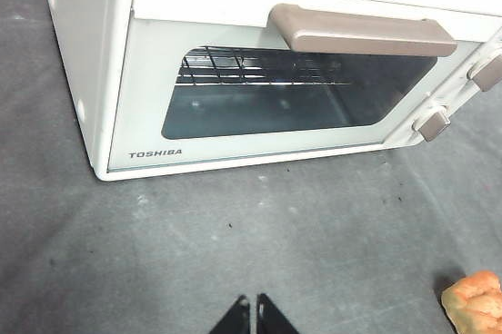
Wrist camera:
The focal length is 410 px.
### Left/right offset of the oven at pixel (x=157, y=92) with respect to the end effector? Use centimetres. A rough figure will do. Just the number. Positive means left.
6

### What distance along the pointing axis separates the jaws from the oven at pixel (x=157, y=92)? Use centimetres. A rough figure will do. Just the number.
15

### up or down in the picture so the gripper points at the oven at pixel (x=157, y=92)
up

